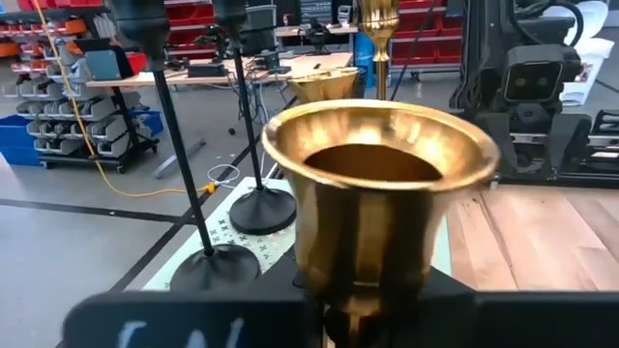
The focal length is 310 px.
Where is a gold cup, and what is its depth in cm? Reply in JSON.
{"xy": [379, 159], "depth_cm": 9.0}
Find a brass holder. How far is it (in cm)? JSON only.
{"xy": [379, 20], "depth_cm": 19.6}
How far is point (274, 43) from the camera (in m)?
2.927
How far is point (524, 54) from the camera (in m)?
0.303
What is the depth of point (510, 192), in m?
0.565
